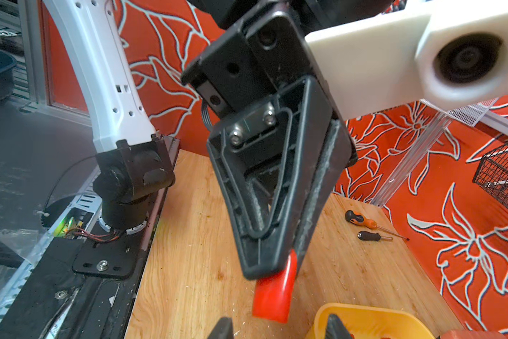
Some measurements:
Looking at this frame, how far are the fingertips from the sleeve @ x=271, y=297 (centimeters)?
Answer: 2.6 cm
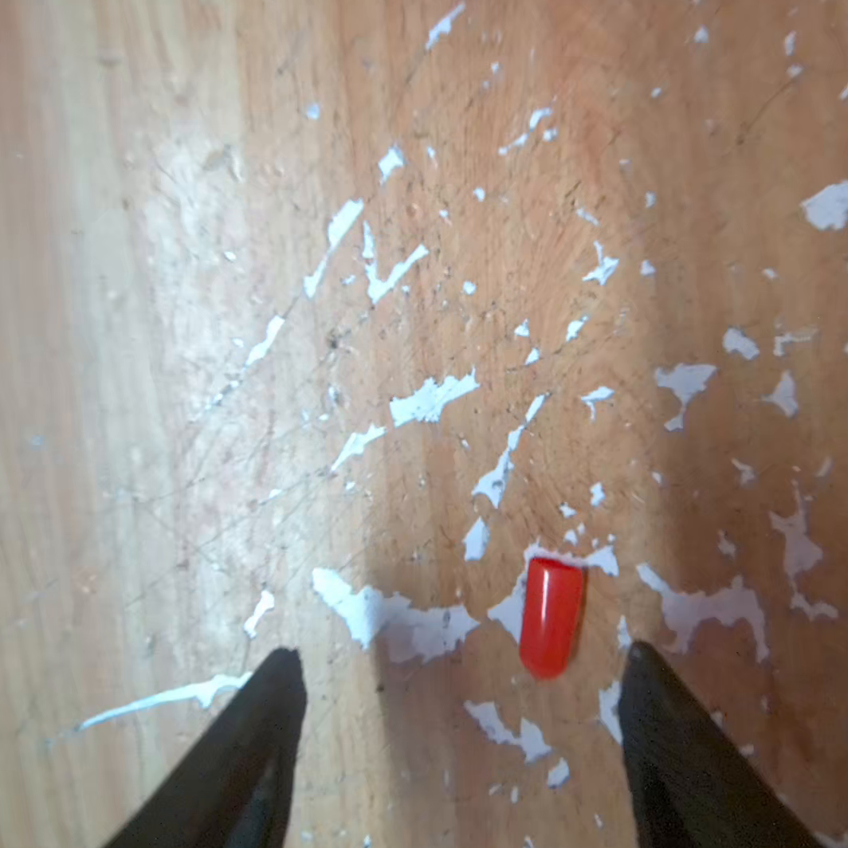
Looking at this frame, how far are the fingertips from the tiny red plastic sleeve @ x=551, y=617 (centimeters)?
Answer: 3.5 cm
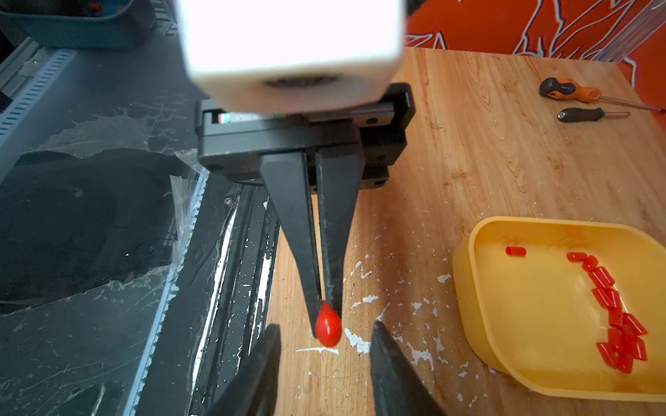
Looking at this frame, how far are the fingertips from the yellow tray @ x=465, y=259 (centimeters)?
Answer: 24.0 cm
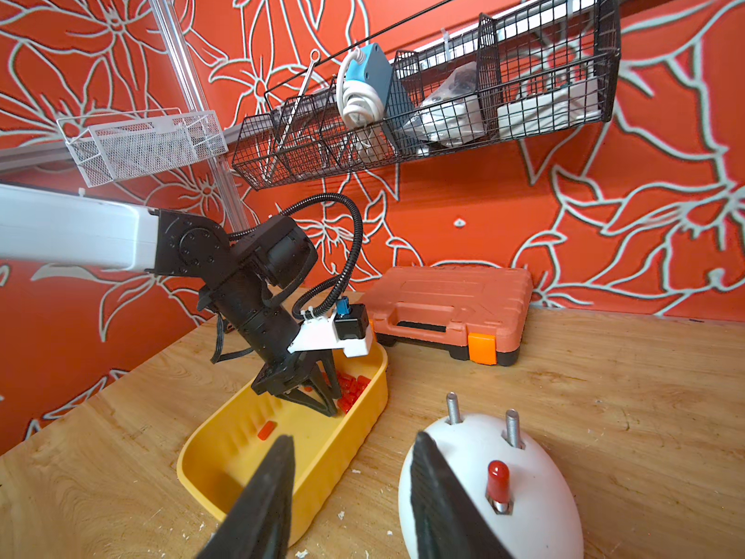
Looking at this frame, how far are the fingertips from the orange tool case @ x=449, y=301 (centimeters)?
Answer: 42.9 cm
